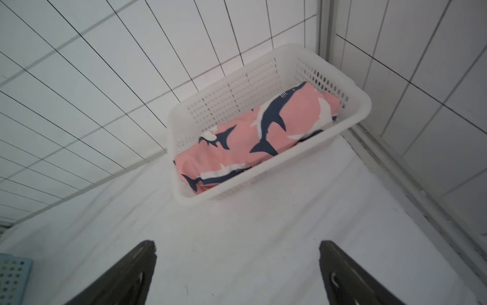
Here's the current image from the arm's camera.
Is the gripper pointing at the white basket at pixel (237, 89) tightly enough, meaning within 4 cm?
yes
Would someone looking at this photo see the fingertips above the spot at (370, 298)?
yes
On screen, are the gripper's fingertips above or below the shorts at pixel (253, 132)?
below
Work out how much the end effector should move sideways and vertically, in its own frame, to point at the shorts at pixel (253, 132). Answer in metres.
0.024 m to the right / 0.026 m down
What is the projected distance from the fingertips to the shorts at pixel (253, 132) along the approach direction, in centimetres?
24.6 cm
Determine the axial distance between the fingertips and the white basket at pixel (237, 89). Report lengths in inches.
16.1 in
